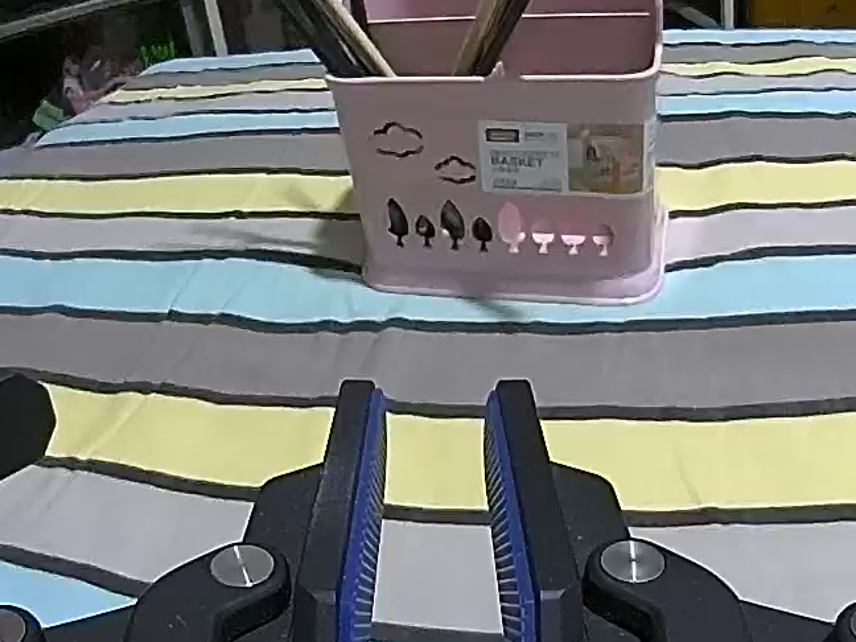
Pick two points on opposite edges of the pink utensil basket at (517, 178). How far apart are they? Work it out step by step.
Physical size ≈ 13.8 cm
Edges: (341, 130), (654, 127)
Size in the image = √((654 − 341)² + (130 − 127)²) = 313 px
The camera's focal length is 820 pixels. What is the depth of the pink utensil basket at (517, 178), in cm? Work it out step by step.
Distance = focal length × physical size ÷ size in the image = 820 × 13.8 ÷ 313 = 36.2 cm
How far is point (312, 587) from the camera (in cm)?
7.3
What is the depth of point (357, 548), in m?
0.08
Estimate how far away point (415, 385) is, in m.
0.33
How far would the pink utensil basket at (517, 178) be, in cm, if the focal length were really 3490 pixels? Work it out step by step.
Distance = focal length × physical size ÷ size in the image = 3490 × 13.8 ÷ 313 = 153.9 cm
